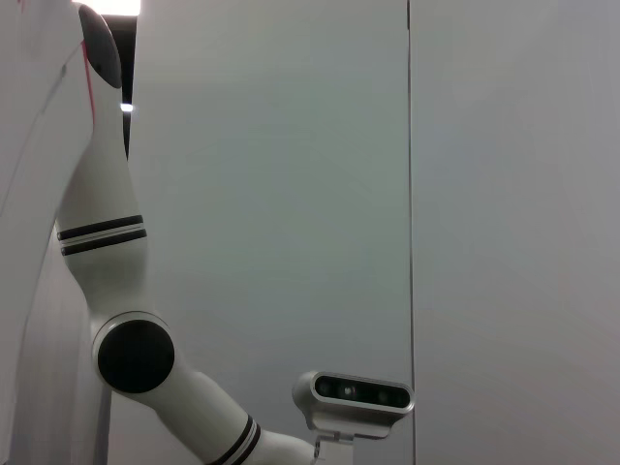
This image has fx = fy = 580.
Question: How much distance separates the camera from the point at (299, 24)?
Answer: 85.3 cm

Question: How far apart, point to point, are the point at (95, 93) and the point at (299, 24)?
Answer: 46.2 cm

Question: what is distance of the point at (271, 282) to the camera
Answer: 77.8 cm

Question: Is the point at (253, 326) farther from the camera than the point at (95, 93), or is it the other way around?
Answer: the point at (253, 326)

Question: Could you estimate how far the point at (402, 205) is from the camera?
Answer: 81.0 cm

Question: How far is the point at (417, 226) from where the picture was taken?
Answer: 80.5 cm

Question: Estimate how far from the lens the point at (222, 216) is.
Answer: 79.1 cm

